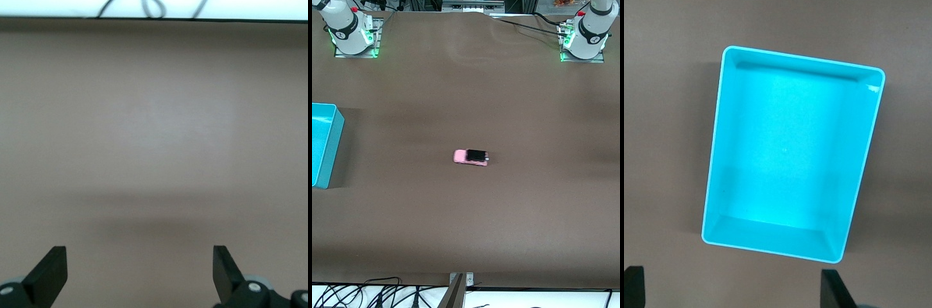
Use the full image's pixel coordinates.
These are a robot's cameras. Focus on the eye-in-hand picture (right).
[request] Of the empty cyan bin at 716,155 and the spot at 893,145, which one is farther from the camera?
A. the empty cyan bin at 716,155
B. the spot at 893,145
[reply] B
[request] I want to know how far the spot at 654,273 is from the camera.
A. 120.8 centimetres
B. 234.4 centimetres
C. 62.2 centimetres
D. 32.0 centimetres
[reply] C
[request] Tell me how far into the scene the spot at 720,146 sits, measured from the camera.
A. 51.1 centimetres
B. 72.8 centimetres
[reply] A
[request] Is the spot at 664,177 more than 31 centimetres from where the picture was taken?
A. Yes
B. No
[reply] A
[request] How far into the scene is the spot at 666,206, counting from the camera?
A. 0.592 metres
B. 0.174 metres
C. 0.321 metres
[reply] A
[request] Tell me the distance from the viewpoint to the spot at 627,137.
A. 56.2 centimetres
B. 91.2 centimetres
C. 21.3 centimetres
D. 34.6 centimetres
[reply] A
